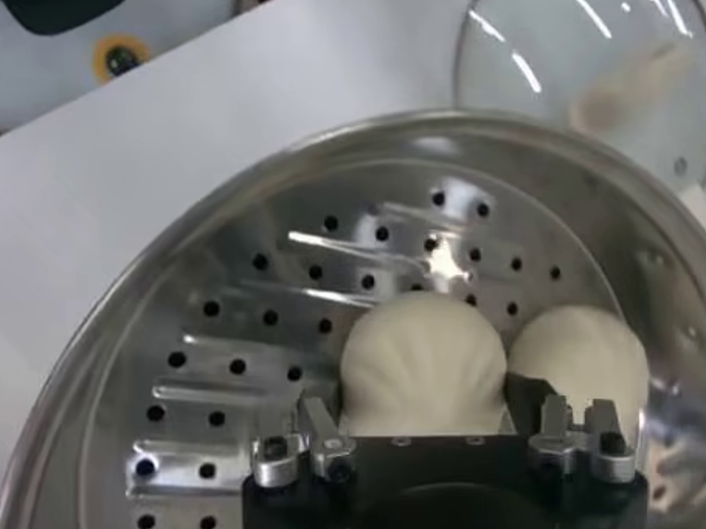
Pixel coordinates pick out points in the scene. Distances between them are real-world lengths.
pixel [135, 51] to pixel [650, 467] dist	85.7 cm
measured distance pixel [337, 351] to pixel [635, 98]	31.0 cm
more distant of pixel [650, 467] / pixel [480, 55]	Pixel [480, 55]
pixel [480, 55]–pixel [107, 200] distance	29.8 cm
camera range to pixel [107, 200]	35.0 cm
